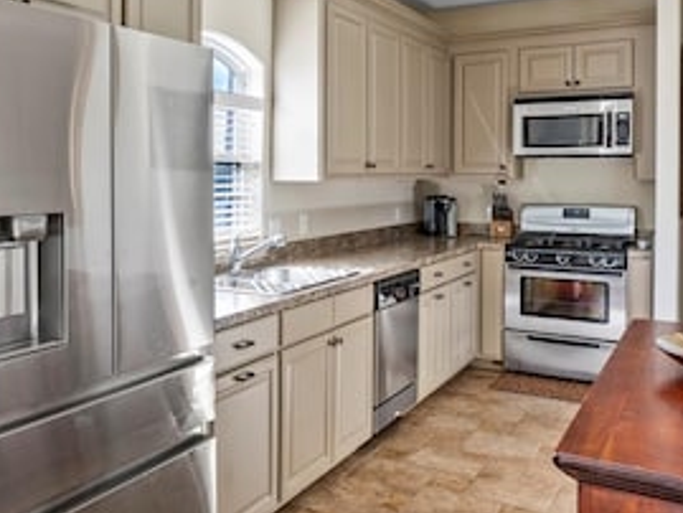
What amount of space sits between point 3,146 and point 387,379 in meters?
2.87

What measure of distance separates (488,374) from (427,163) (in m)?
1.51

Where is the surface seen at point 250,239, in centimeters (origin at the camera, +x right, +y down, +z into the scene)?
(-49, -9, 397)

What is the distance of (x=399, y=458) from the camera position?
3.97 meters

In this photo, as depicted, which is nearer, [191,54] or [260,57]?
[191,54]

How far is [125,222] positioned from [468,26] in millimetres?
4758

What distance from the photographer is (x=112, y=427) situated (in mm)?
1985

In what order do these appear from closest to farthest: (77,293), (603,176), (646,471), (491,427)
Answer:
1. (646,471)
2. (77,293)
3. (491,427)
4. (603,176)

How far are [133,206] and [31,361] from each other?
49 centimetres

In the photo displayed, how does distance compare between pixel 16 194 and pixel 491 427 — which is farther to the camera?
pixel 491 427

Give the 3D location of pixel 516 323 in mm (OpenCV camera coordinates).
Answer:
(1148, 436, 5564)

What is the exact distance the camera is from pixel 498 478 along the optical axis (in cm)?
380

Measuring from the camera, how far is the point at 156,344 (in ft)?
6.90

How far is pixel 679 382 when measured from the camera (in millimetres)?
2145

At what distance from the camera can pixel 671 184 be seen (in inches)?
190

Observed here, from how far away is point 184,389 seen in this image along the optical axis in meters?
2.25

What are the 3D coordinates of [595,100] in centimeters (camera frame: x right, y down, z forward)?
(170, -110, 553)

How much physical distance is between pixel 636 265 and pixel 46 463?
436cm

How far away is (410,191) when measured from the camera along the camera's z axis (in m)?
6.17

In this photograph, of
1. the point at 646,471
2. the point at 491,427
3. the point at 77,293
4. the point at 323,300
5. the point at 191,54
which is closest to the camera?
the point at 646,471

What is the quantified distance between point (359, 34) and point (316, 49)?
548mm

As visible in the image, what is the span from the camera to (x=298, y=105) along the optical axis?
4028 mm

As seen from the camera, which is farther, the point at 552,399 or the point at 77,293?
the point at 552,399
